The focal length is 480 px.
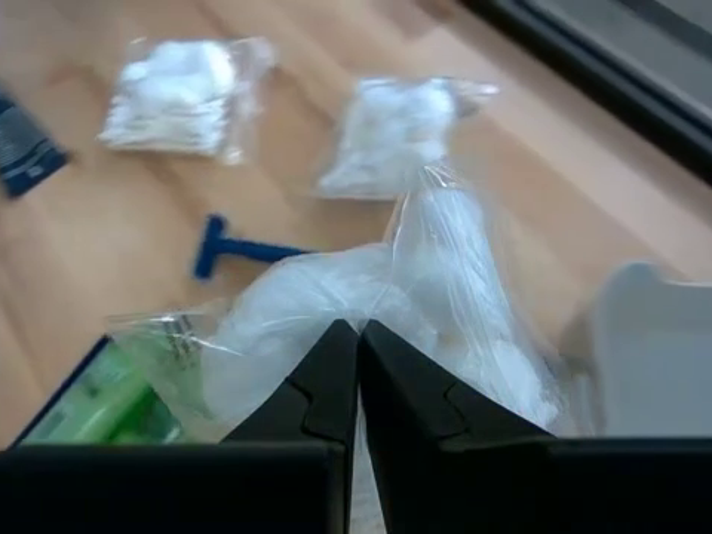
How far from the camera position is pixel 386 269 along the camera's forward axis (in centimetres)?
14.8

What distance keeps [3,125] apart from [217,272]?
0.188m

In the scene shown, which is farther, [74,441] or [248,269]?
[248,269]

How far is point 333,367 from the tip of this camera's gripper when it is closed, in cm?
3.0

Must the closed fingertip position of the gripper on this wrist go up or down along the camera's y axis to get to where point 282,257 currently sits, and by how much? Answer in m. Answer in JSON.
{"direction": "up", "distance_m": 0.023}

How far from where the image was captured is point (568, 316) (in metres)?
0.258

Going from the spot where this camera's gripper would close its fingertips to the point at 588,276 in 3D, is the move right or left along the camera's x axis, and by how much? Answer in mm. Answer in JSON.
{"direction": "right", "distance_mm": 120}

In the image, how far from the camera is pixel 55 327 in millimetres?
267

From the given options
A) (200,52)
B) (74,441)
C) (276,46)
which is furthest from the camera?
(276,46)

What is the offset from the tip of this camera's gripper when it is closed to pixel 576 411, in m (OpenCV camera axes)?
(0.102, 0.051, 0.127)

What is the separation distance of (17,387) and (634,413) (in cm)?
32.2

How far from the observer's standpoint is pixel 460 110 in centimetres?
30.6

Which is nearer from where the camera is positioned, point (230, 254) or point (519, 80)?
point (230, 254)

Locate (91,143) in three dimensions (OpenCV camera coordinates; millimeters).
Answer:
(-181, -84, 314)

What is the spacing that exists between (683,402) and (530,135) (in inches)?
6.43

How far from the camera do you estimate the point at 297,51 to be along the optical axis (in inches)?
13.19

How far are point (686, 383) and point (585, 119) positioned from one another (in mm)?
158

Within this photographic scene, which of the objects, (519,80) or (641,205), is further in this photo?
(519,80)

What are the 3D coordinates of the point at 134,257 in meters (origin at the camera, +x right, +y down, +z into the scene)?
(-0.134, -0.006, 0.281)

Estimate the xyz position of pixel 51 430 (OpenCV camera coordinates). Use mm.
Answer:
(-147, 79, 221)

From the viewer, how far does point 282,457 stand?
0.034m

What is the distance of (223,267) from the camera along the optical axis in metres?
0.275

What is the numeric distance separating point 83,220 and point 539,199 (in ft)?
0.907

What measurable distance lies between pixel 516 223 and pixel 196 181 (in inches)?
7.64

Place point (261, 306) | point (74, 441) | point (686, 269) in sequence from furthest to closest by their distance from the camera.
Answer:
point (686, 269)
point (74, 441)
point (261, 306)

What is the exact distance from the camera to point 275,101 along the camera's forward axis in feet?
1.046

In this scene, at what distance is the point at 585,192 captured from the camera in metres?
0.284
